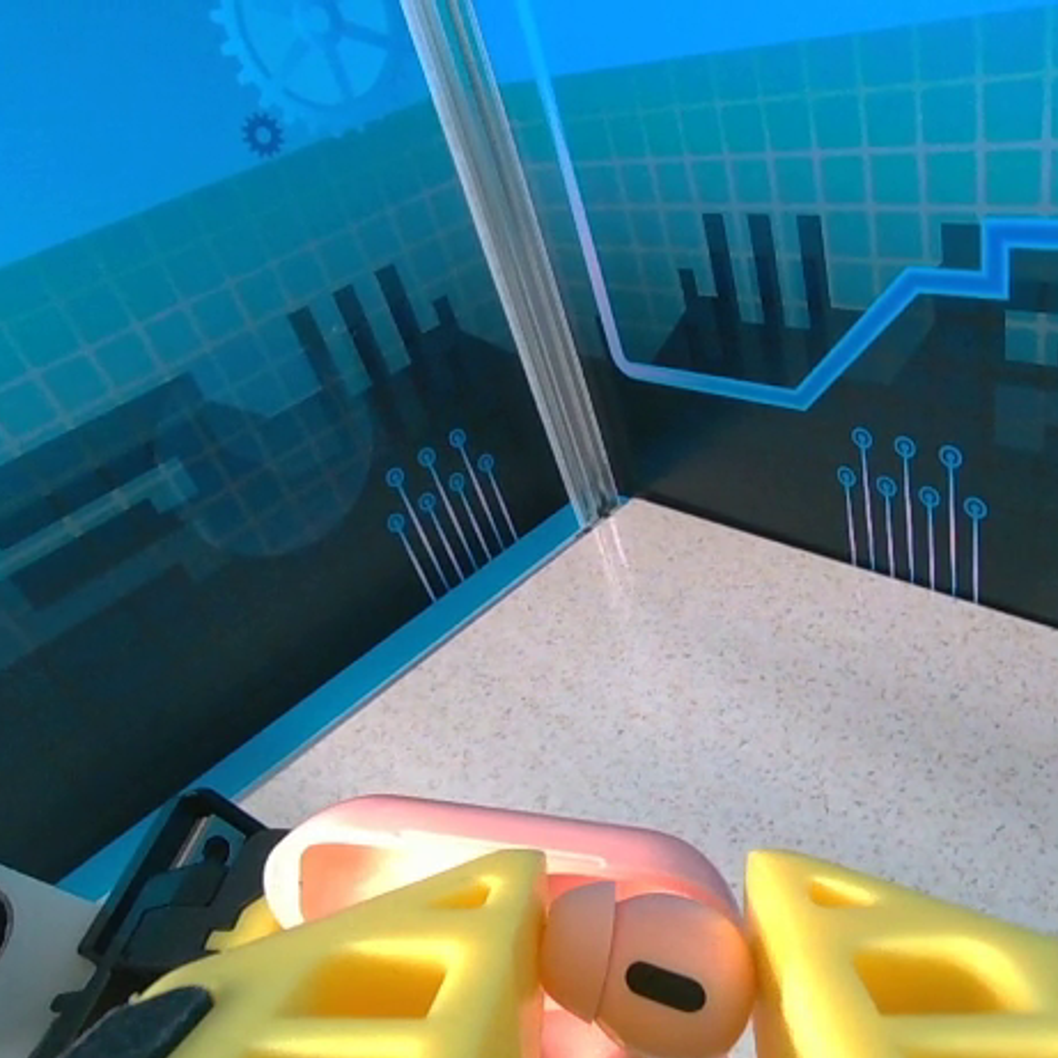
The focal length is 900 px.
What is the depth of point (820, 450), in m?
0.733
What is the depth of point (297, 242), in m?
0.710
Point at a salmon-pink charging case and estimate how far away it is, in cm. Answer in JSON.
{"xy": [366, 848], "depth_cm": 11.3}
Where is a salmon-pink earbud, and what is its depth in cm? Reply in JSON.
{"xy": [657, 969], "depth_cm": 8.2}
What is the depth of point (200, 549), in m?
0.720
